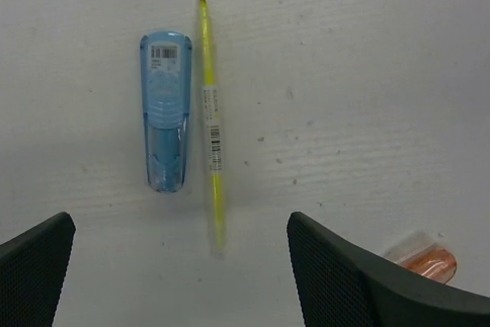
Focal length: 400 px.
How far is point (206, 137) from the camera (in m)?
0.219
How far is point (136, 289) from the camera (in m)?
0.241
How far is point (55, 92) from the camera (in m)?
0.216
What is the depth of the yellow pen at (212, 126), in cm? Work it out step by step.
Real span ≈ 14.1 cm
Opposite edges: (205, 0), (220, 255)
Span in pixels = √((220 − 205)² + (255 − 0)²) = 255 px
Distance from the camera = focal length × real span ÷ span in pixels = 400 × 14.1 ÷ 255 = 22.1 cm
